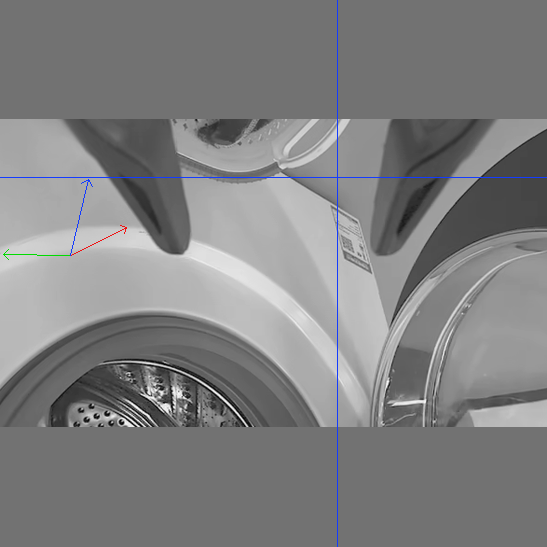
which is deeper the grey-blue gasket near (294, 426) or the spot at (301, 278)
the spot at (301, 278)
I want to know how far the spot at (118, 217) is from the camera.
426 mm
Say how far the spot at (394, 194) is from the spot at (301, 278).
489 mm
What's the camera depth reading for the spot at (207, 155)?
524 mm
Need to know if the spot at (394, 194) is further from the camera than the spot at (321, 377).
no
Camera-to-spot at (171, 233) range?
96 mm
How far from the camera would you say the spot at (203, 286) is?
484 mm
